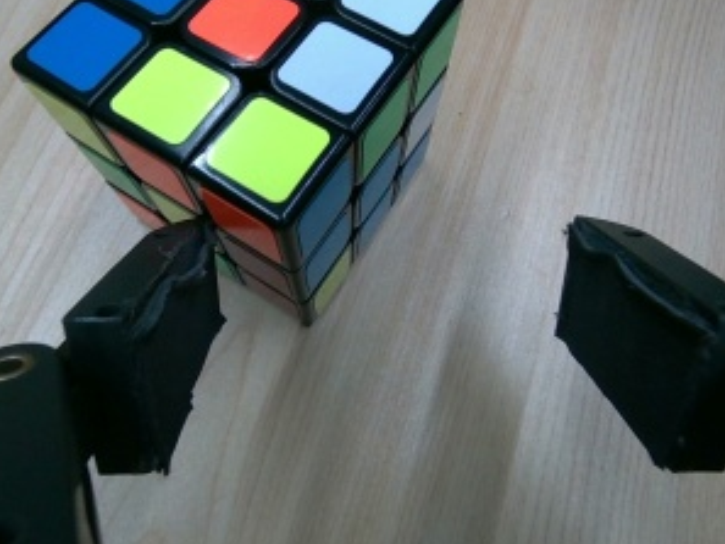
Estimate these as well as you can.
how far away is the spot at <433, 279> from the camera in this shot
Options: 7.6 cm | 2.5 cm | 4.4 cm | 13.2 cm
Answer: 13.2 cm
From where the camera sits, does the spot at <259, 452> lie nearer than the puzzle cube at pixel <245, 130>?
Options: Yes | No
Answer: No
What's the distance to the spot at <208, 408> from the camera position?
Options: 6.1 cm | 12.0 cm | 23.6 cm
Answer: 12.0 cm
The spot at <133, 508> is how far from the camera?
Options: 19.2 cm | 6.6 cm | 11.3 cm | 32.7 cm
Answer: 11.3 cm
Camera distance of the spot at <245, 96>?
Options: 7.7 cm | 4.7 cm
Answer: 7.7 cm
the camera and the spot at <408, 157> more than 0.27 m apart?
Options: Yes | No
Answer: No
